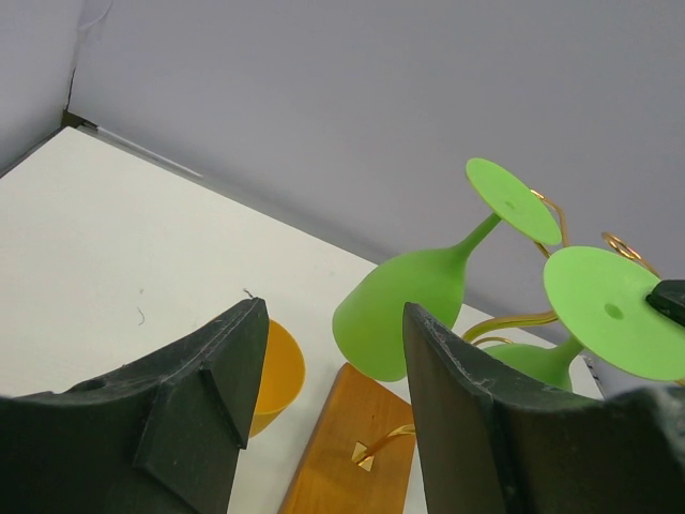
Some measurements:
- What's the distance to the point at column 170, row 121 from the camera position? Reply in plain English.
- I'd estimate 63.7 centimetres.
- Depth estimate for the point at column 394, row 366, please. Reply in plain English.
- Around 31.5 centimetres.
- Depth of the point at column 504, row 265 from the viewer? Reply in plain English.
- 82.6 centimetres or so.
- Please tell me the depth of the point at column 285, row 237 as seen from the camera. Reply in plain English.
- About 68.6 centimetres from the camera.
